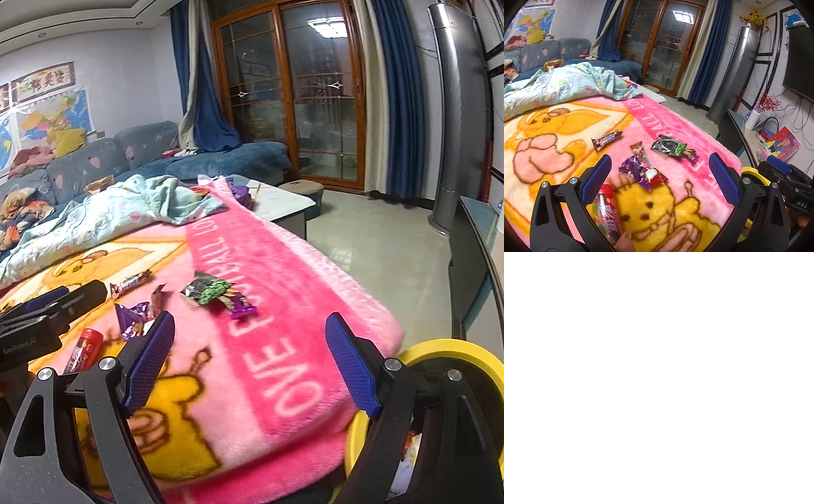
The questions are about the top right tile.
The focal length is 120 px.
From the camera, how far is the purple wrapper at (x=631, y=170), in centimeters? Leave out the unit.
18.1
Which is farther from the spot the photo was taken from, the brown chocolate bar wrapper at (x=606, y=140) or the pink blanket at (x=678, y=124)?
pink blanket
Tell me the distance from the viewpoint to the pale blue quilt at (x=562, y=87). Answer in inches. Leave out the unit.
12.2
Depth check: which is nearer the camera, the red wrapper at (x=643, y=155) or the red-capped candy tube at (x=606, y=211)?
red-capped candy tube
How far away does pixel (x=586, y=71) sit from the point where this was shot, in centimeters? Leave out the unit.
41.3
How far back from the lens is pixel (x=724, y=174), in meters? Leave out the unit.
0.076
